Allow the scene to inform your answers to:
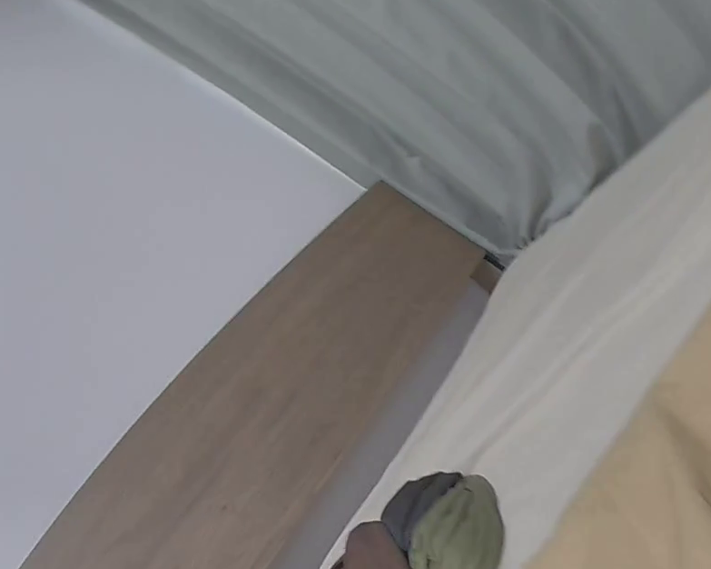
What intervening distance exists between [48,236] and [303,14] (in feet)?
2.88

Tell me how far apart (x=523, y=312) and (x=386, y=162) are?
0.73 m

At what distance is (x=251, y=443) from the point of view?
0.95 m

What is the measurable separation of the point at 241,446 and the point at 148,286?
47.0 centimetres

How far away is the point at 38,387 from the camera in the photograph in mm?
947

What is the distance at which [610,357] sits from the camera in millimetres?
414

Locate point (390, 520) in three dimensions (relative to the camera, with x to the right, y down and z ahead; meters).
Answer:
(0.034, 0.275, 0.509)

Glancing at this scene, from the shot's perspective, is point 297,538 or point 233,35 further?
point 233,35

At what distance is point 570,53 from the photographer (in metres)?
0.95

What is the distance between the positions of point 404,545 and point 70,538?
72.1 centimetres

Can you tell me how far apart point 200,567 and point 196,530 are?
7.2 centimetres

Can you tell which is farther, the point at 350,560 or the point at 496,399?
the point at 496,399

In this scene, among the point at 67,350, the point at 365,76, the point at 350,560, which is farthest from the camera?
the point at 365,76

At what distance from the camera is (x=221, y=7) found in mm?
1343

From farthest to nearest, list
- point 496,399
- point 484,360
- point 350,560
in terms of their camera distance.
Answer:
point 484,360 > point 496,399 > point 350,560

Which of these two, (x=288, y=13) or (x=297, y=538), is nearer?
(x=297, y=538)

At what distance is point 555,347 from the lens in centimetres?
57.3

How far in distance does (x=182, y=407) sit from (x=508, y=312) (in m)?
0.72

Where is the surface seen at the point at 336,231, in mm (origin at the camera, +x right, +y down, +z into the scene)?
(-53, -145, 1311)

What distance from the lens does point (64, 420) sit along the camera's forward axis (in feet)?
3.04

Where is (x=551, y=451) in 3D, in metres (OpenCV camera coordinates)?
(0.181, 0.153, 0.393)

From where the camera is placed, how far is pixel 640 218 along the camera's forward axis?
2.027 ft

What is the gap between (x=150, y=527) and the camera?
81.5 centimetres
